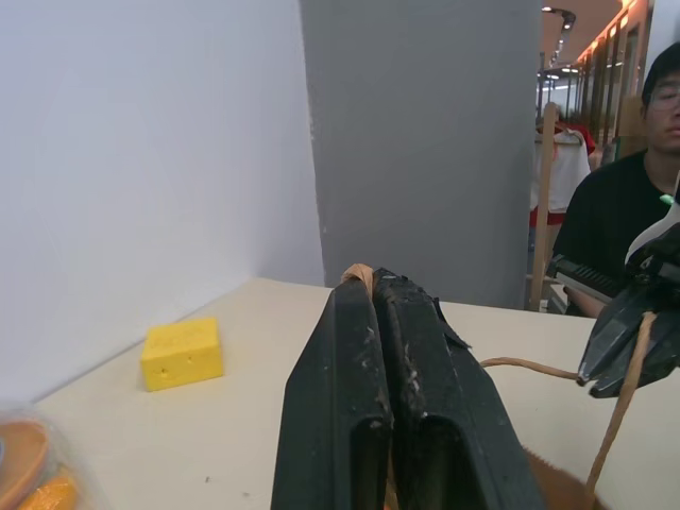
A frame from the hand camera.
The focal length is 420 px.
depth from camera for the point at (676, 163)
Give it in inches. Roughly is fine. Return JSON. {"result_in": 35}
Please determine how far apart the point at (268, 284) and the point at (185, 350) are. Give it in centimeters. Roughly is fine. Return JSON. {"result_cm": 34}
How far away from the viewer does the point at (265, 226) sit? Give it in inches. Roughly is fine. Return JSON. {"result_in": 36}
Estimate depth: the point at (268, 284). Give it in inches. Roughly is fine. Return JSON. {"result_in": 35}
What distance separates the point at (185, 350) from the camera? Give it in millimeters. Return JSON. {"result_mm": 553}
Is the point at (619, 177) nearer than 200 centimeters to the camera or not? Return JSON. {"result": true}
